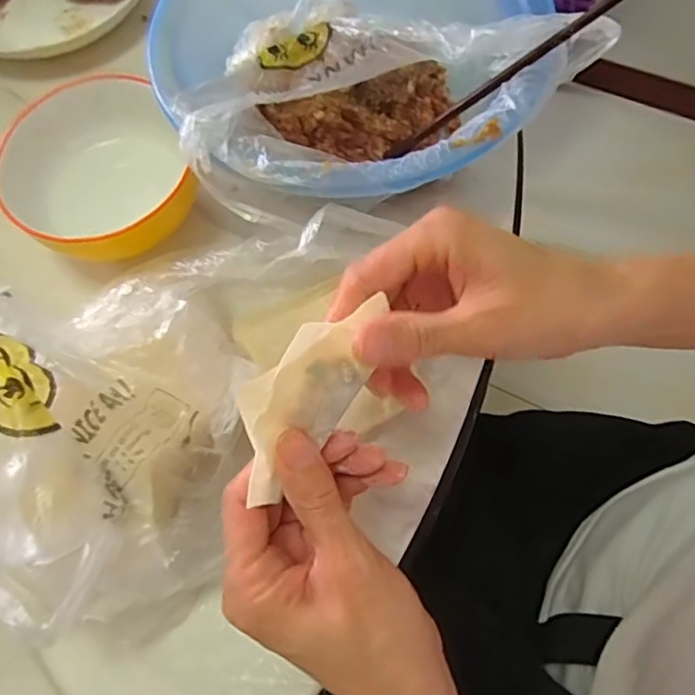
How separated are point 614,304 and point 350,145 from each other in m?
0.222

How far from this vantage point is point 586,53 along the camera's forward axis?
1.209 ft

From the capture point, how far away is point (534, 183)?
4.272ft

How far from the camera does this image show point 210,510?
300 millimetres

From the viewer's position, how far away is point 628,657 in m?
0.387

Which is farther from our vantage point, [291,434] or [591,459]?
[591,459]

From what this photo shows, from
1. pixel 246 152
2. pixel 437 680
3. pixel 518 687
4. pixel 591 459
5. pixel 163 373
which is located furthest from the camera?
pixel 591 459

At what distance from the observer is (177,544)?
0.288 meters

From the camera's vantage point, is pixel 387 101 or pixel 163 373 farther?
pixel 387 101

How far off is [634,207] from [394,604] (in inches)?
51.53

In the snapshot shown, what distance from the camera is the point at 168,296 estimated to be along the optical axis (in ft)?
0.979

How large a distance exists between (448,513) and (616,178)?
1.078 metres

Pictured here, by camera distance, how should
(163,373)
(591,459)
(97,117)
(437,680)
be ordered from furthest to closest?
(591,459) → (97,117) → (163,373) → (437,680)

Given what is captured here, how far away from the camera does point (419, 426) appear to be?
34.7cm

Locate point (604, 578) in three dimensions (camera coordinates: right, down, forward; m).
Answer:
(0.180, 0.161, 0.441)

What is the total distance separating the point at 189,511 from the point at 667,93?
1444 millimetres

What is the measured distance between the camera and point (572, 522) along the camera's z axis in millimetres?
530

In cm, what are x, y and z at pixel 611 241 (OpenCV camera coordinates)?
(55.6, -22.6, 128.7)

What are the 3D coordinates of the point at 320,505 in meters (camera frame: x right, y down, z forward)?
(-0.011, 0.061, 0.236)

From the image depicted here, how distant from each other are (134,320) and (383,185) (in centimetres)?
14.8

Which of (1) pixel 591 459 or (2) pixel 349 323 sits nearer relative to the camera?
(2) pixel 349 323

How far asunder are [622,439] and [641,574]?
0.156 meters

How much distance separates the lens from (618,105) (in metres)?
1.351
